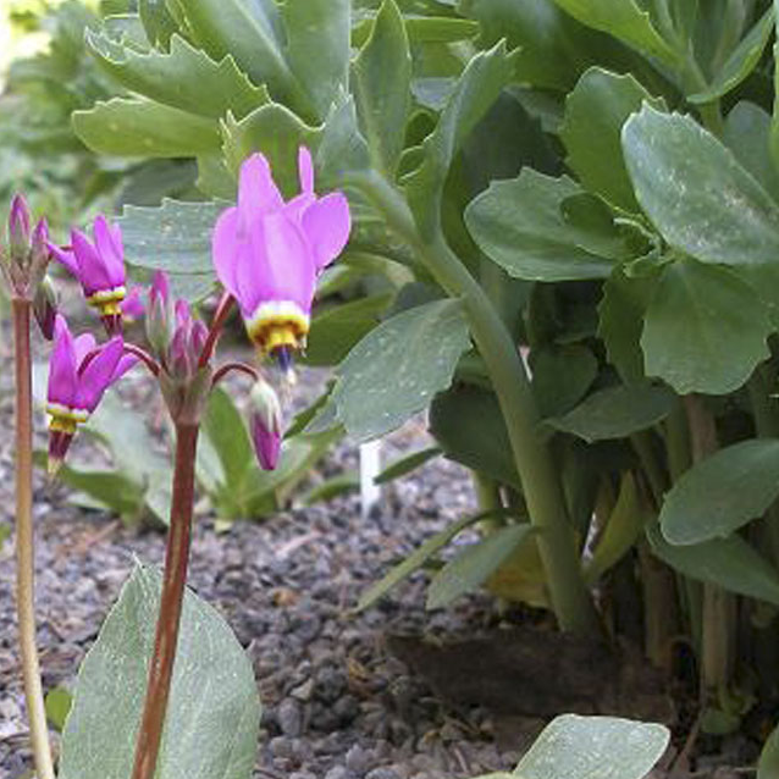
Of the pink shooting star flower located at (278, 252) and the thick green plant stem located at (26, 579), the one sitting further away is the thick green plant stem.
The true length of the pink shooting star flower located at (278, 252), not its pixel size, is 38mm.
The pink shooting star flower located at (278, 252) has a width of 22mm.
